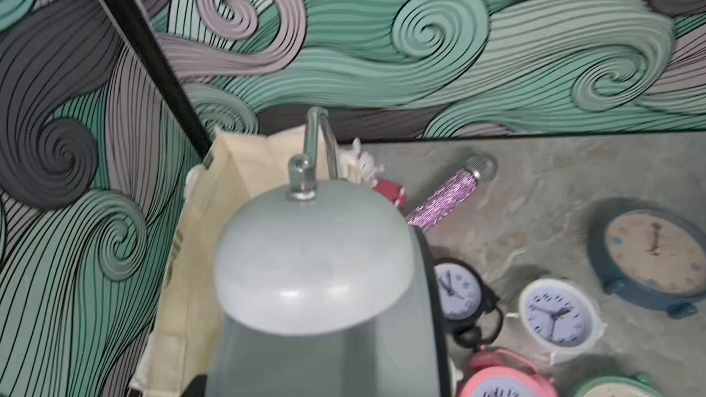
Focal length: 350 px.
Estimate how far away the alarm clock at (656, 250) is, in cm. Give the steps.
Real size ≈ 13.4 cm
Edge pixels: (635, 304), (672, 212)
Apparent size = sqrt((672 - 635)^2 + (304 - 212)^2) = 99 px
Distance from the camera = focal length * real size / apparent size = 350 * 13.4 / 99 = 47.4 cm
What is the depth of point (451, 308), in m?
0.456
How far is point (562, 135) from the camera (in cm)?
61.8
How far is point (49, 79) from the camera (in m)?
0.418
